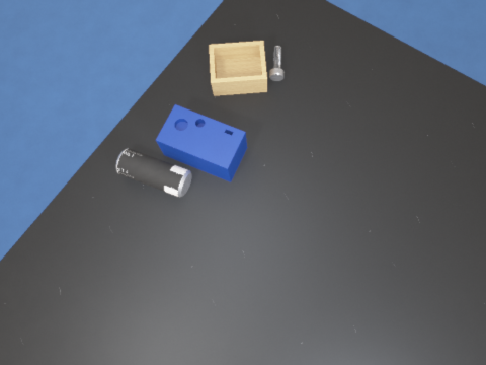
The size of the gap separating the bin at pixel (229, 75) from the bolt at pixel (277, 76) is 7 mm.
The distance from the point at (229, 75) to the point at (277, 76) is 102 mm.
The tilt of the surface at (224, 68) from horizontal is 0 degrees.
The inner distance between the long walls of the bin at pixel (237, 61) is 71 mm.
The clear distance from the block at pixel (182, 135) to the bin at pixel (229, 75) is 79 mm.
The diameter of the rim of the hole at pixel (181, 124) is 25 mm.
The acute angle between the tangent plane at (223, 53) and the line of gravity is 0 degrees.
